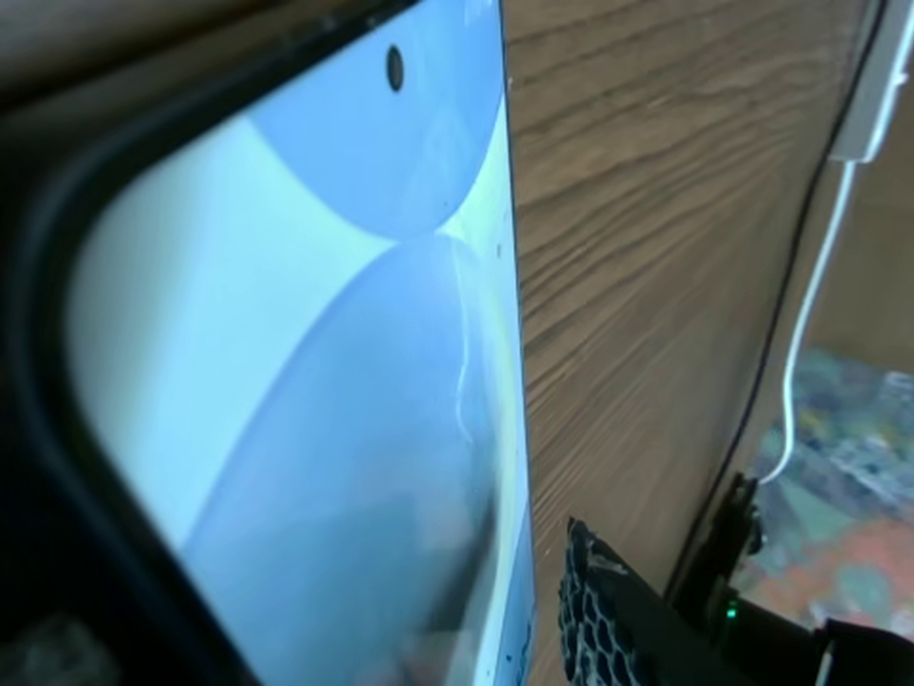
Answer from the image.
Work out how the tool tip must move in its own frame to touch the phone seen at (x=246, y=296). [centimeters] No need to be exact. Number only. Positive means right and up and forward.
[-2, 5, -1]

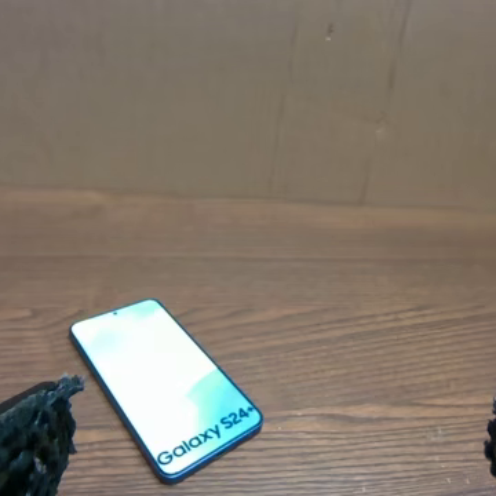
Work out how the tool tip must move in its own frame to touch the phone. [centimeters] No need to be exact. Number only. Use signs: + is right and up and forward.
[-6, -15, 14]

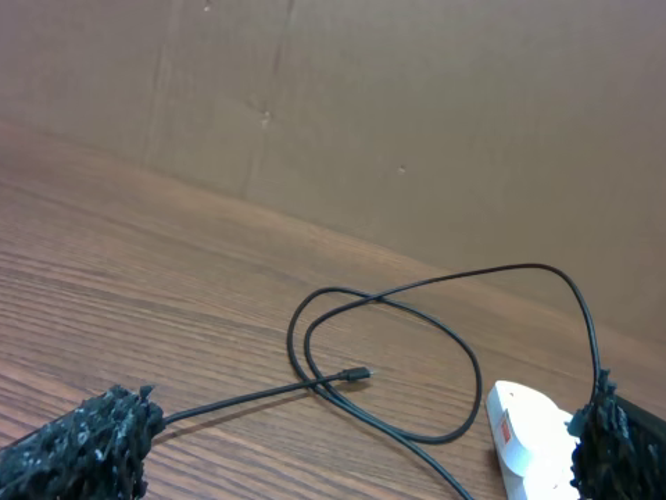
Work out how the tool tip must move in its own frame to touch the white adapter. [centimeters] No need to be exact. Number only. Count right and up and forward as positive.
[11, -18, 15]

